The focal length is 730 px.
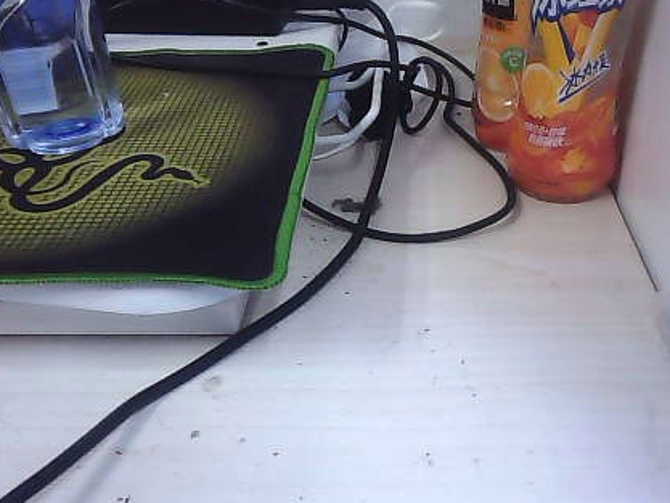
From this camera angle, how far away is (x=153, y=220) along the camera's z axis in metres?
0.315

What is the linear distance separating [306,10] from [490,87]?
0.144m

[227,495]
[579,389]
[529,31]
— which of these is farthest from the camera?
[529,31]

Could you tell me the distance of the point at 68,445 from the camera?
11.72 inches

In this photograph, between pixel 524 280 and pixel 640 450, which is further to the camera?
pixel 524 280

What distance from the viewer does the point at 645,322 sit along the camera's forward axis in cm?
34.1

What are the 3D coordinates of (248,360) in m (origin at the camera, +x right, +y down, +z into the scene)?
(-0.039, 0.050, 0.334)

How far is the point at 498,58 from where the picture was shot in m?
0.465

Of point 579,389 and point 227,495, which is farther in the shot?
point 579,389

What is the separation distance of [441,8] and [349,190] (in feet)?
0.927

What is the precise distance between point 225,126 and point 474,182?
0.168 meters

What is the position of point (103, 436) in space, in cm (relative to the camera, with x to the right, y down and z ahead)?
(-9.3, 7.5, 30.0)

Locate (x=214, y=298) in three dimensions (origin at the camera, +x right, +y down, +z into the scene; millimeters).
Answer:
(-47, 18, 292)

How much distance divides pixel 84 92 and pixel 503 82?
0.820 ft

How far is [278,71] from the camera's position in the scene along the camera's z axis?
436 mm

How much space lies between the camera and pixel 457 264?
15.39 inches

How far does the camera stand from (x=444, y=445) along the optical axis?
285 millimetres

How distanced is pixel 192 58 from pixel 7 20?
0.480ft

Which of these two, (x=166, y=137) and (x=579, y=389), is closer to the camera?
(x=579, y=389)

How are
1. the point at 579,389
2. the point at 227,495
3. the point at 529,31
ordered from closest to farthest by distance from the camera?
the point at 227,495 → the point at 579,389 → the point at 529,31

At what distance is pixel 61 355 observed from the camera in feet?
1.130

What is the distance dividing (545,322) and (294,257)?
140 mm

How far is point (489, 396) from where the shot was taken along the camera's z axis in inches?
12.07
